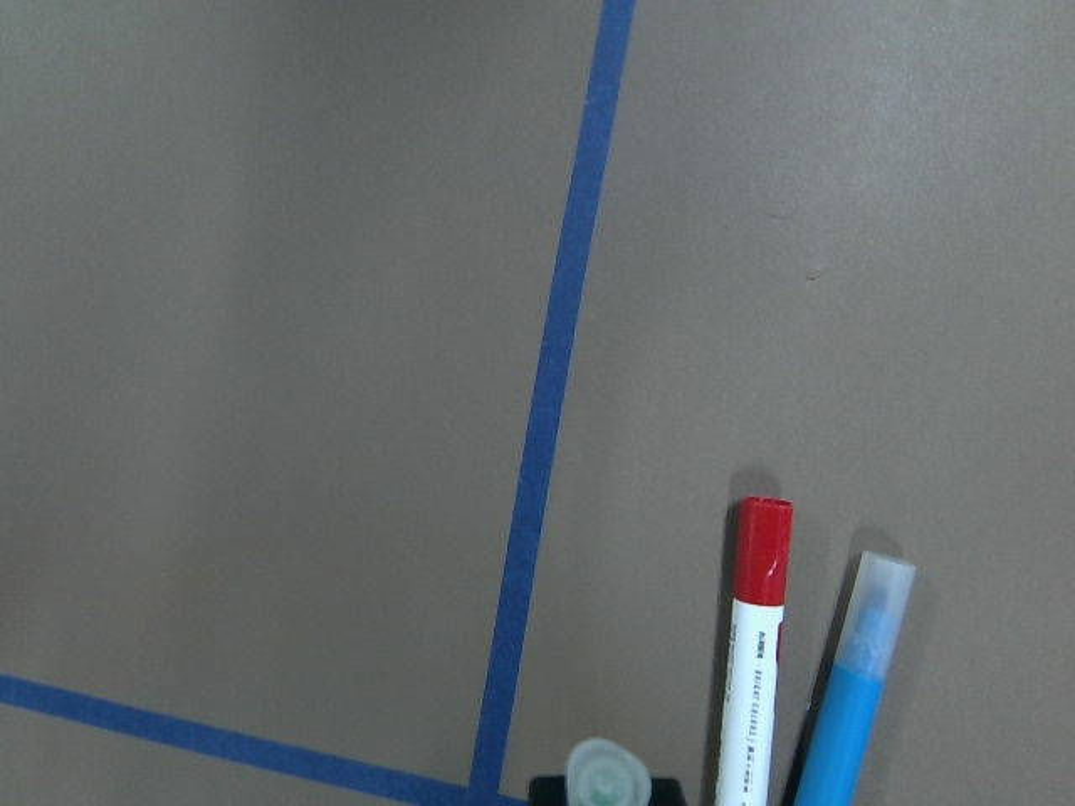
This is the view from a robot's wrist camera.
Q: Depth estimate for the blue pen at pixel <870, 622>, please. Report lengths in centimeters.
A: I'd estimate 23.1 cm.
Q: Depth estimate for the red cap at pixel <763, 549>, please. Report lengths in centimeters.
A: I'd estimate 23.2 cm.
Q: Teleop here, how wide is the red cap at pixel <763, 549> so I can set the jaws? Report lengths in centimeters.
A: The red cap at pixel <763, 549>: about 1.5 cm.
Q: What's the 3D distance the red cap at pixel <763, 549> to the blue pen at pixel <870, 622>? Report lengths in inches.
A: 1.5 in
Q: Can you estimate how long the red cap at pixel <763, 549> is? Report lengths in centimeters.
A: About 3.1 cm.
